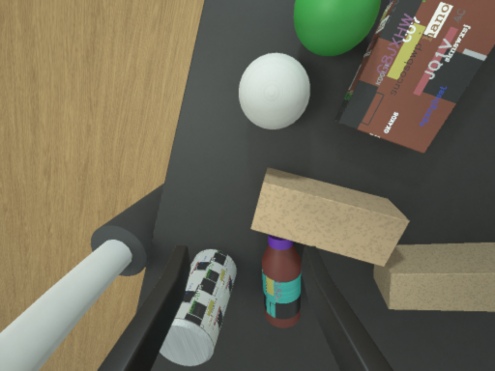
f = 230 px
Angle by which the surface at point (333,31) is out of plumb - 51°
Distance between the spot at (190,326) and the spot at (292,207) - 15.2 centimetres
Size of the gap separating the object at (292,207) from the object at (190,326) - 8.5 centimetres
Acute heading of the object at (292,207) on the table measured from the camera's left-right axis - 13°
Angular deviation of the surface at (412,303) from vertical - 90°
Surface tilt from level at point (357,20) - 37°
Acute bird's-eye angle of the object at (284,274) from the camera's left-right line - 86°
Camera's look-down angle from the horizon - 67°
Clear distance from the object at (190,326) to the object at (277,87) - 18.6 centimetres
